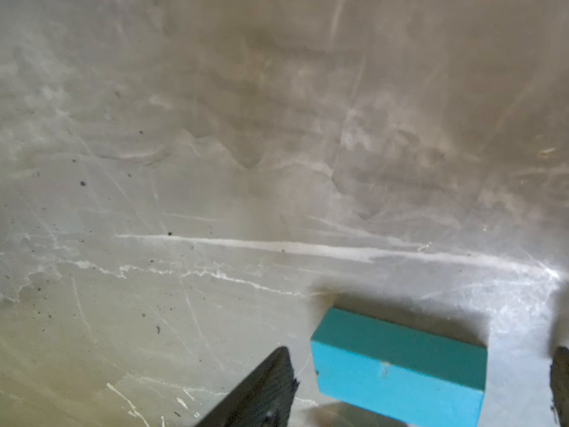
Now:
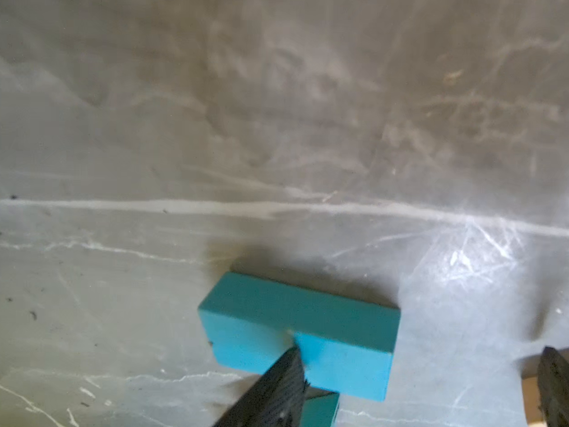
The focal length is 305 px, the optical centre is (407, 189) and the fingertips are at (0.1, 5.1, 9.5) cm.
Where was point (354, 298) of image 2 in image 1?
[444, 336]
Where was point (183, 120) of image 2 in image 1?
[313, 181]
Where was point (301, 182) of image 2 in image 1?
[401, 233]
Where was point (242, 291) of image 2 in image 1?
[345, 325]
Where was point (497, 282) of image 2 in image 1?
out of view
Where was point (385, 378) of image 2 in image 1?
[475, 417]
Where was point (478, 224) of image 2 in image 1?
[561, 278]
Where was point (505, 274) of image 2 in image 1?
out of view
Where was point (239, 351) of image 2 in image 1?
[339, 381]
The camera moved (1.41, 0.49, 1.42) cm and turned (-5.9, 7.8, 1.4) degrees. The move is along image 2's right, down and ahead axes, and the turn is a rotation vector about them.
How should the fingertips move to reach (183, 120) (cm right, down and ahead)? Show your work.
Same point in image 1: (313, 181)
Lens distortion: small
Corrected for the turn = (313, 181) rotated by (5.9, -7.8, -1.4) degrees = (264, 151)
Disparity in x = 264 - 183 = 81 px
Pixels from centre = 264 - 407 = -143 px
Depth = (focal length * move right - pixels from centre * move ahead) / disparity = (305 * 1.41 - (-143) * 1.42) / 81 = (430.05 - (-203.06)) / 81 = 633.11 / 81 = 7.8 cm
Right of the camera: about -5.8 cm
Down from the camera: about -1.6 cm
From the fingertips = (right, down, depth) - fingertips = (-5.8, -1.6, 7.8) - (0.1, 5.1, 9.5) = (-5.9, -6.7, -1.7) cm
Between the fingers? no
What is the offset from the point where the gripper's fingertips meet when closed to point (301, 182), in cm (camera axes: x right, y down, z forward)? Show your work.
Same point in image 1: (401, 233)
Lens distortion: small
Corrected for the turn = (401, 233) rotated by (5.9, -7.8, -1.4) degrees = (360, 202)
Disparity in x = 360 - 301 = 59 px
Pixels from centre = 360 - 407 = -47 px
Depth = (focal length * move right - pixels from centre * move ahead) / disparity = (305 * 1.41 - (-47) * 1.42) / 59 = (430.05 - (-66.74)) / 59 = 496.79 / 59 = 8.4 cm
Right of the camera = (x - centre x) * depth / focal length = (301 - 407) * 8.4 / 305 = -2.9 cm
Down from the camera = (y - centre y) * depth / focal length = (182 - 189) * 8.4 / 305 = -0.2 cm
From the fingertips = (right, down, depth) - fingertips = (-2.9, -0.2, 8.4) - (0.1, 5.1, 9.5) = (-3.0, -5.3, -1.1) cm
Between the fingers? no
